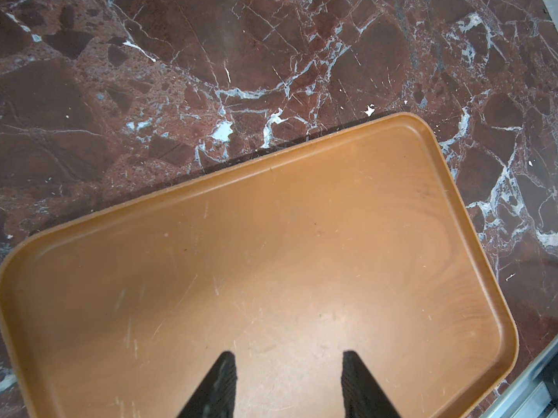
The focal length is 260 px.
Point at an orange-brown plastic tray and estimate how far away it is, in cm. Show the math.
Position in the image: (281, 235)
Endpoints: (27, 408), (485, 257)
Apparent span = √((485 - 27)² + (408 - 257)²) = 482 px
True span ≈ 39.0 cm
Depth = focal length × true span / apparent span = 260 × 39.0 / 482 = 21.0 cm
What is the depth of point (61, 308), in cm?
17.4
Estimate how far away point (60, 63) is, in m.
0.201
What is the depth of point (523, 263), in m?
0.310
